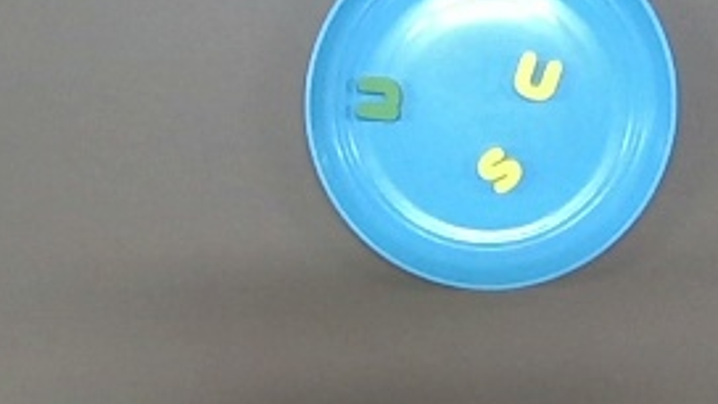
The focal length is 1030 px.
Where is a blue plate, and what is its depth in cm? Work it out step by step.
Position in the image: (444, 233)
Endpoints: (304, 105), (679, 105)
Size in the image = 679 - 304 = 375 px
True size: about 19.9 cm
Distance from the camera = focal length * true size / size in the image = 1030 * 19.9 / 375 = 54.7 cm
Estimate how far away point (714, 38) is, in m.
0.56
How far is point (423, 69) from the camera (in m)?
0.56
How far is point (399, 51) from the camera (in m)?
0.56
